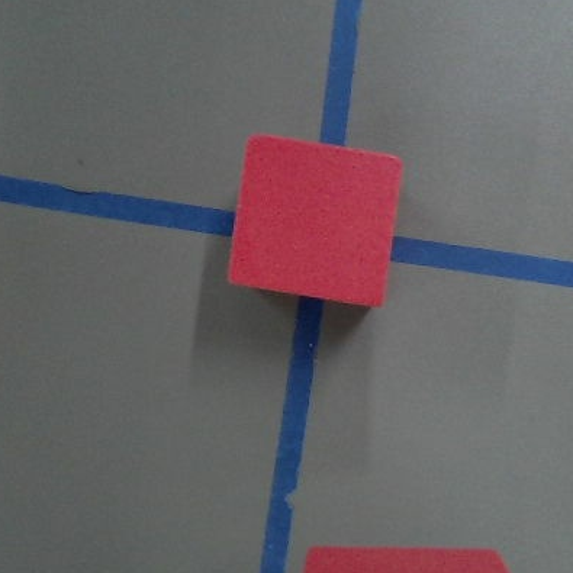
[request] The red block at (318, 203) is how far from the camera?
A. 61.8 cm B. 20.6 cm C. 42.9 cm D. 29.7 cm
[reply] B.
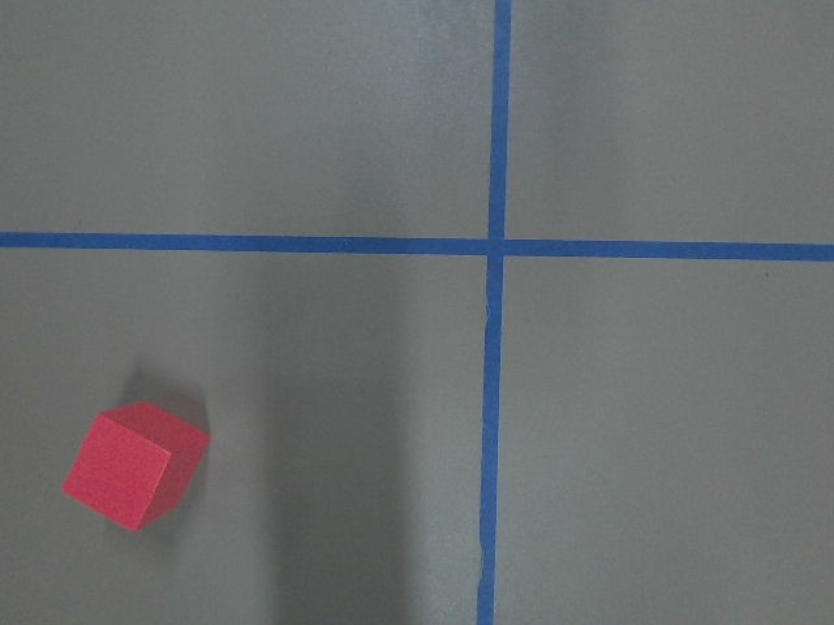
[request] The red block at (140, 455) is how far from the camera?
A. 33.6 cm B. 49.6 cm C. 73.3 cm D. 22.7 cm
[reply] A.
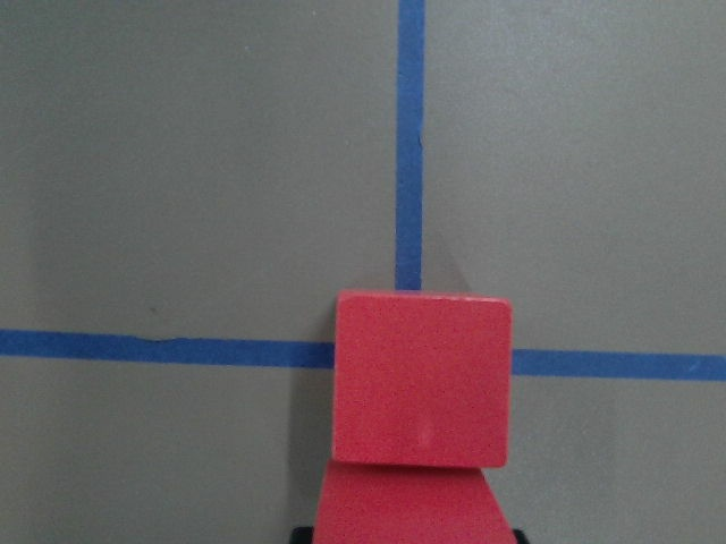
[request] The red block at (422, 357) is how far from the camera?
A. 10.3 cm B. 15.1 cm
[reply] B.
